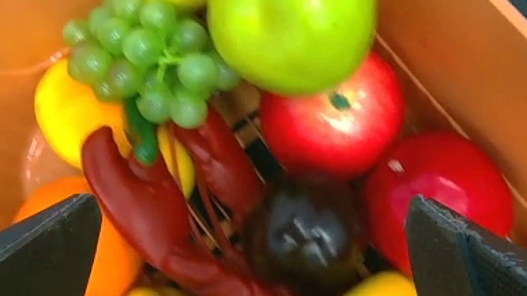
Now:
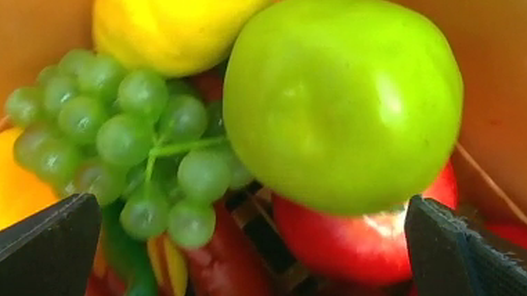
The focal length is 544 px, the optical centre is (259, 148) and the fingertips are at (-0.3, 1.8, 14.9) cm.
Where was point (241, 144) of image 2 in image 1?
[219, 42]
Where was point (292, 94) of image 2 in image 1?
out of view
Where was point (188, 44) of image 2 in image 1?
out of view
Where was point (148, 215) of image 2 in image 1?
[157, 102]
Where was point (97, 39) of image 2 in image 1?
out of view
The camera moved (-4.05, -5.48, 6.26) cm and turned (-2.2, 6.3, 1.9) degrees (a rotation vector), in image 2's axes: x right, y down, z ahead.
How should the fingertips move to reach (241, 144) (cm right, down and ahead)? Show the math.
Same point in image 1: (219, 42)
Lens distortion: small
With the camera's turn undone = (219, 42) rotated by (2.2, -6.3, -1.9) degrees = (154, 21)
Shift in y = 21 - 144 = -123 px
Pixels from centre = 21 - 148 = -127 px
Depth = (focal length * move down - pixels from centre * move ahead) / shift = (544 * (-5.48) - (-127) * 6.26) / (-123) = (-2981.12 - (-795.02)) / (-123) = -2186.1 / (-123) = 17.8 cm
Right of the camera = (x - centre x) * depth / focal length = (241 - 259) * 17.8 / 544 = -0.6 cm
Down from the camera = (y - centre y) * depth / focal length = (144 - 148) * 17.8 / 544 = -0.1 cm
Offset = (right, down, depth) - fingertips = (-0.6, -0.1, 17.8) - (-0.3, 1.8, 14.9) = (-0.3, -1.9, 2.9) cm
If I closed now, would that point be between the fingertips? no
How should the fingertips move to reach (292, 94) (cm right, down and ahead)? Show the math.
Same point in image 1: out of view, so can't triangulate
Depth by eye ≈ 15.4 cm
Right of the camera = (x - centre x) * depth / focal length = (292 - 259) * 15.4 / 544 = 0.9 cm
Down from the camera = (y - centre y) * depth / focal length = (94 - 148) * 15.4 / 544 = -1.5 cm
Offset = (right, down, depth) - fingertips = (0.9, -1.5, 15.4) - (-0.3, 1.8, 14.9) = (1.2, -3.3, 0.5) cm
If I closed now, would that point be between the fingertips? no
